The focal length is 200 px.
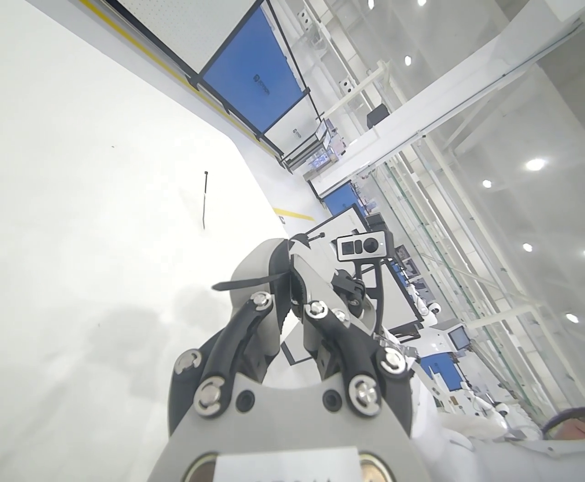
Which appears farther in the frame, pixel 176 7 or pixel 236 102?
pixel 236 102

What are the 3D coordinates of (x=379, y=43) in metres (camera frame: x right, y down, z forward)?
(1.593, -3.434, 3.485)

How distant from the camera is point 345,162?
9.598 ft

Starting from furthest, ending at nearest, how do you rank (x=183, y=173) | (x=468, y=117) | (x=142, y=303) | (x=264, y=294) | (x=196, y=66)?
(x=468, y=117) → (x=196, y=66) → (x=183, y=173) → (x=142, y=303) → (x=264, y=294)

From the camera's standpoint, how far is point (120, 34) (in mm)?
1205

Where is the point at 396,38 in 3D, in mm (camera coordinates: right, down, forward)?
(1721, -3195, 3163)

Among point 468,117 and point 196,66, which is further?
point 468,117

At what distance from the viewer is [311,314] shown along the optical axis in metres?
0.085

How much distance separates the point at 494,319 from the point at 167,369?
16.748 feet

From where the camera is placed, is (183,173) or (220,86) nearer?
(183,173)

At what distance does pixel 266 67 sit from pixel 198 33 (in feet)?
1.965

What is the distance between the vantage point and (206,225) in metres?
0.349

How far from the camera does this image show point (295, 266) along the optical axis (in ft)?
0.377

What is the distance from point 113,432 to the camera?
14.9 centimetres

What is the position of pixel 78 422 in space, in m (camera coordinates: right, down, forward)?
(-0.141, 0.122, 0.139)

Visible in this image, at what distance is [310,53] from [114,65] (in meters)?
4.553

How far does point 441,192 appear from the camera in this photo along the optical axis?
3.567 meters

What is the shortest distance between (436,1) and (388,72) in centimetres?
84.4

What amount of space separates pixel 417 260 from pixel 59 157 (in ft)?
15.647

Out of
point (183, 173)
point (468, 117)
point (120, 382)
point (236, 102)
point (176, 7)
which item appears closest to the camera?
point (120, 382)

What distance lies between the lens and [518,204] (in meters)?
2.864

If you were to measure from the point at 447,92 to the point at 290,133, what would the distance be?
1.757 metres

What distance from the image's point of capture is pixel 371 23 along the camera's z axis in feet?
11.252
